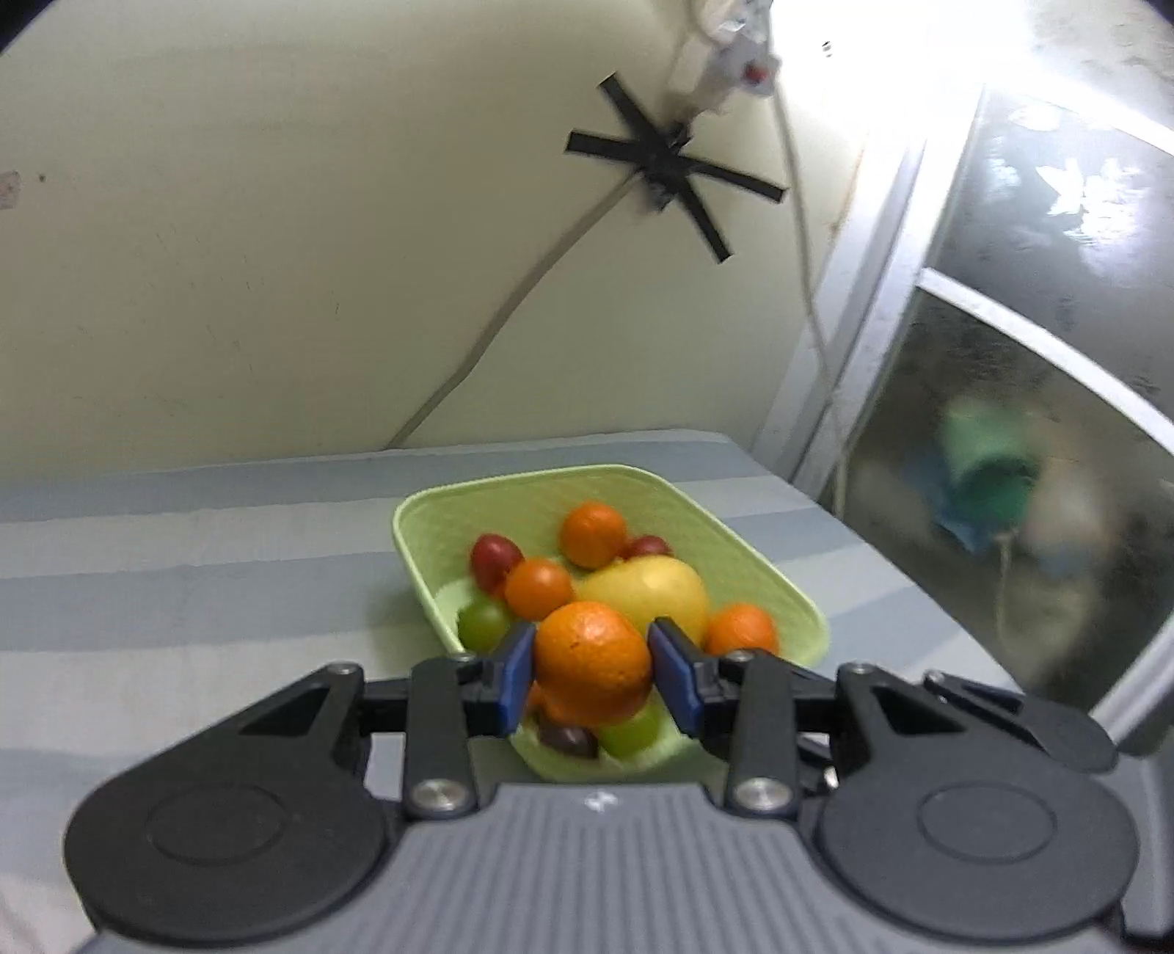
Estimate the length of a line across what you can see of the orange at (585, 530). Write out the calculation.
Physical span: about 3.7 cm
Opposite edges: (565, 517), (619, 553)
Span in pixels = sqrt((619 - 565)^2 + (553 - 517)^2) = 65 px
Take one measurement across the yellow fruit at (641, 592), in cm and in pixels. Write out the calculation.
Physical span: about 5.7 cm
Opposite edges: (581, 582), (708, 605)
Span in pixels = sqrt((708 - 581)^2 + (605 - 582)^2) = 129 px
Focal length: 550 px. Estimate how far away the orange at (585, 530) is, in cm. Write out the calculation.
Depth = focal length * physical span / span in pixels = 550 * 3.7 / 65 = 31.3 cm
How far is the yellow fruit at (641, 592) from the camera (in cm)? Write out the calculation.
Depth = focal length * physical span / span in pixels = 550 * 5.7 / 129 = 24.3 cm
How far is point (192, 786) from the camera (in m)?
0.05
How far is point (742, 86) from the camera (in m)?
0.30
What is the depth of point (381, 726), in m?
0.09
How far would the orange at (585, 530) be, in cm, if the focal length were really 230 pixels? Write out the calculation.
Depth = focal length * physical span / span in pixels = 230 * 3.7 / 65 = 13.1 cm
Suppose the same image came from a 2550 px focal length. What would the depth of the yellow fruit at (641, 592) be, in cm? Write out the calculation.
Depth = focal length * physical span / span in pixels = 2550 * 5.7 / 129 = 112.7 cm
